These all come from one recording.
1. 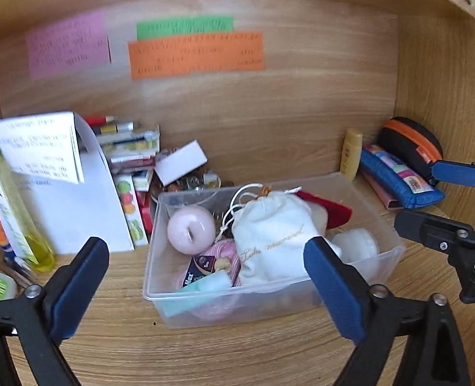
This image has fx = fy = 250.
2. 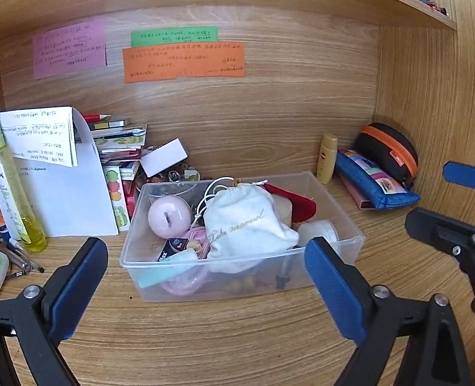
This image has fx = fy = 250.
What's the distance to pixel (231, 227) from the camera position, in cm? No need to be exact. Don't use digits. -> Twenty-six centimetres.
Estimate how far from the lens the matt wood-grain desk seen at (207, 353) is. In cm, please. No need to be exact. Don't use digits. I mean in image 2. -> Twenty-one centimetres.
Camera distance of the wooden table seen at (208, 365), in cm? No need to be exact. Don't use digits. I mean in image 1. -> Twenty centimetres.
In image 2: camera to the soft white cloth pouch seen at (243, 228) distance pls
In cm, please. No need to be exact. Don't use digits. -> Twenty-six centimetres.
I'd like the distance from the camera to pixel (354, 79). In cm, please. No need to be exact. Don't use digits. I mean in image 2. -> Forty-five centimetres.
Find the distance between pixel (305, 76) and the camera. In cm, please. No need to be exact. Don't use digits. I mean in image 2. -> Forty-three centimetres.
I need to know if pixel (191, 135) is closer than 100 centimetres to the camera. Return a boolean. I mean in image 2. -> True
